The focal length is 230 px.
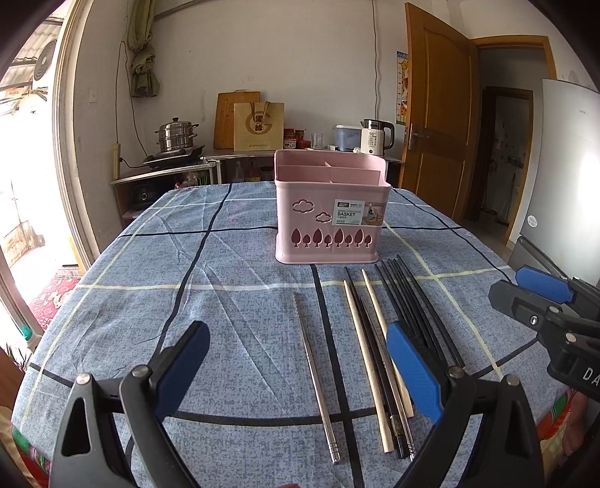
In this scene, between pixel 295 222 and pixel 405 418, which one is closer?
pixel 405 418

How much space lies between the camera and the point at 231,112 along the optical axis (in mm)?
1352

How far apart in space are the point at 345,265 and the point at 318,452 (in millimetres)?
236

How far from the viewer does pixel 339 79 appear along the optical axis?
1.32m

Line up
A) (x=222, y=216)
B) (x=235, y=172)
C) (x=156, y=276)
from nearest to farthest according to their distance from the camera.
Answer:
(x=156, y=276) < (x=222, y=216) < (x=235, y=172)

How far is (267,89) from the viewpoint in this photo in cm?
132.8

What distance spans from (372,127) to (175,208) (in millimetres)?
1194

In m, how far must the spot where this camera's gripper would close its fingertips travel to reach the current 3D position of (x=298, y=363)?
0.08

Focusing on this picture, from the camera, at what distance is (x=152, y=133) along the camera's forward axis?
1335 millimetres

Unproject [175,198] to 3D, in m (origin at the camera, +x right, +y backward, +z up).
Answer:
(-0.330, -0.555, 0.164)

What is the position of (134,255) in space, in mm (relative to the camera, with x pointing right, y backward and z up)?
(-267, -314, 5)

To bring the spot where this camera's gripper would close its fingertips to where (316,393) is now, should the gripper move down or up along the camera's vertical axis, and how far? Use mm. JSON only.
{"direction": "down", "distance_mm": 71}

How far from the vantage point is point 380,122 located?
1136 mm

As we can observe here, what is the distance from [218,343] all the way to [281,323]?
65 millimetres

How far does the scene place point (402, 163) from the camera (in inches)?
50.99

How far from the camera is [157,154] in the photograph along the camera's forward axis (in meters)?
1.13

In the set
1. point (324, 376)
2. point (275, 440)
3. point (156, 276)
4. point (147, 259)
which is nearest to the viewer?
point (275, 440)

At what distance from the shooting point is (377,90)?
1.37 metres

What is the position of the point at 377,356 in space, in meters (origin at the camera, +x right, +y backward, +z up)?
(0.073, -0.187, -0.089)

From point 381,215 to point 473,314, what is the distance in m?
0.18

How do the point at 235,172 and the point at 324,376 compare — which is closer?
the point at 324,376

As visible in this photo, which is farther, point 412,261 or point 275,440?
point 412,261

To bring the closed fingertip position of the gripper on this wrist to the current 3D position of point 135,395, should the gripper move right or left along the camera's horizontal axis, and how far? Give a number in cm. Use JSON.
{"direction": "left", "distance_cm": 5.1}

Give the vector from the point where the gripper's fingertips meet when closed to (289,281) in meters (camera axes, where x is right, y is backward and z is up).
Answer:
(-0.008, -0.145, 0.007)

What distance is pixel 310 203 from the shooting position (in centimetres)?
27.3

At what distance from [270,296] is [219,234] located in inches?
6.96

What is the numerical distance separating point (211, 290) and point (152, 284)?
90 millimetres
